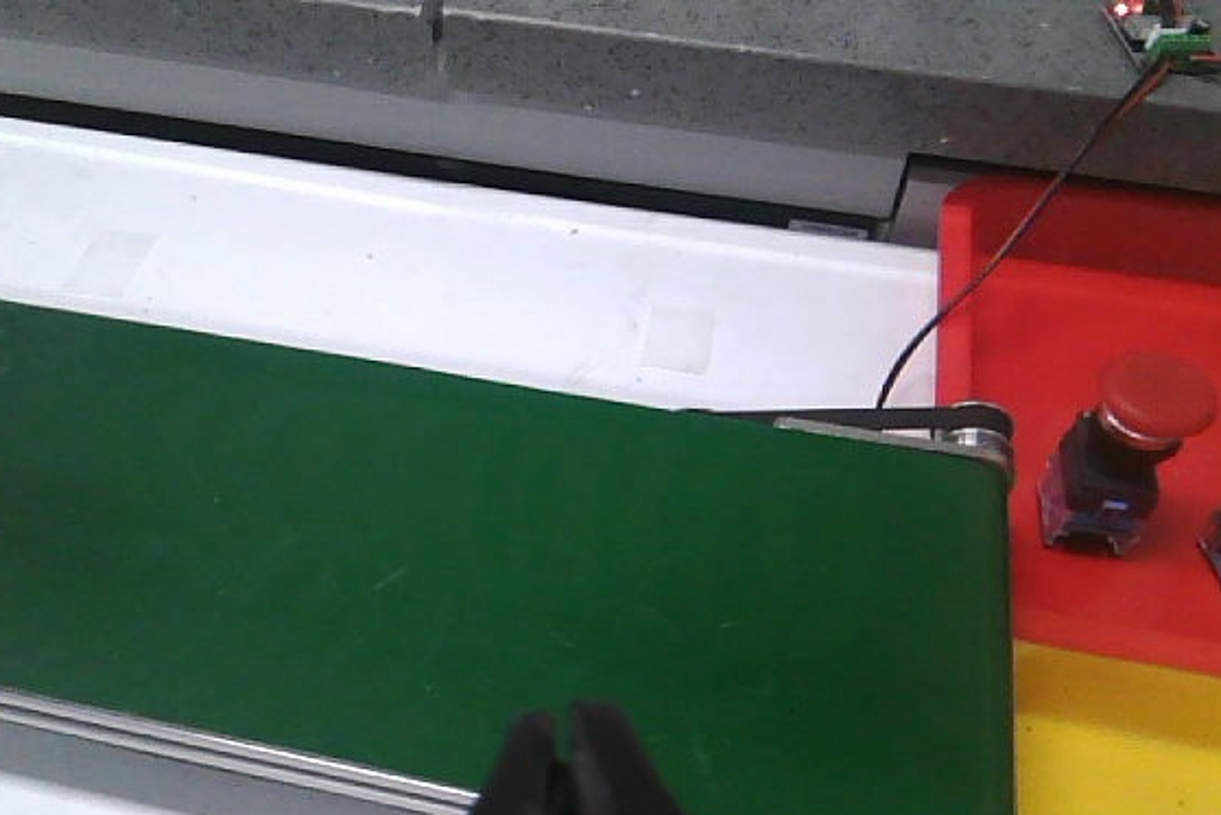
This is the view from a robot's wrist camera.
Operator: Which is farther from the spot the photo was taken from, the red button or the red tray? Answer in a sentence.
Robot: The red tray lies farther out.
